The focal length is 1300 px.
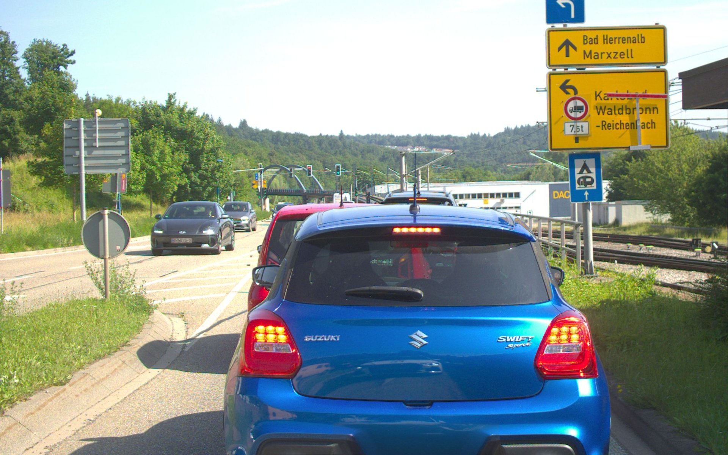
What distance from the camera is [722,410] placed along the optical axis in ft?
26.1

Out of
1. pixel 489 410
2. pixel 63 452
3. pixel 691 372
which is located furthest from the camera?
pixel 691 372

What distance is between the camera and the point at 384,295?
22.2 feet

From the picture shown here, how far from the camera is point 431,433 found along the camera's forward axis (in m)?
5.43

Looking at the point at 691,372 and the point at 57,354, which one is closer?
the point at 691,372

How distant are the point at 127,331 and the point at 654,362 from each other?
5.20 meters

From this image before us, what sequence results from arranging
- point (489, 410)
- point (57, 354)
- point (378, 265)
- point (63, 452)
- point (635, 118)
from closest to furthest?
point (489, 410) → point (378, 265) → point (63, 452) → point (57, 354) → point (635, 118)

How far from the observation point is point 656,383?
9685 mm

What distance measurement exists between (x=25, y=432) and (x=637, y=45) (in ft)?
44.2

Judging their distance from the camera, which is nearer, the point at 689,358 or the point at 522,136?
the point at 689,358

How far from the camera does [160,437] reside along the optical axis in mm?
8442

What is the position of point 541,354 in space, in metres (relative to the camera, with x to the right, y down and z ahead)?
(0.82, 0.59, 5.90)

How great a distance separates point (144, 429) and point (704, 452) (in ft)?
11.8

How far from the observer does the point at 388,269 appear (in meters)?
5.60

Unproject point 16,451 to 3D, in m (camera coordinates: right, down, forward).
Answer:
(-2.02, 1.34, 7.62)

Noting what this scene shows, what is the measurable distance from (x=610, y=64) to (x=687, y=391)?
11011 millimetres

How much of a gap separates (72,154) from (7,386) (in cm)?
5745

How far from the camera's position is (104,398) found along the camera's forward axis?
32.1ft

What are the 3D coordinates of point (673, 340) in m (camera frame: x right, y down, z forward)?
(2.83, 1.06, 11.77)

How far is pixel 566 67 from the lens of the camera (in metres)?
19.5

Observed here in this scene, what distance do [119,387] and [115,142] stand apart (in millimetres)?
51571

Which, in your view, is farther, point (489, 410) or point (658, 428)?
point (658, 428)

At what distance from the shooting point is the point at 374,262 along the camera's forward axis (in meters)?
6.75
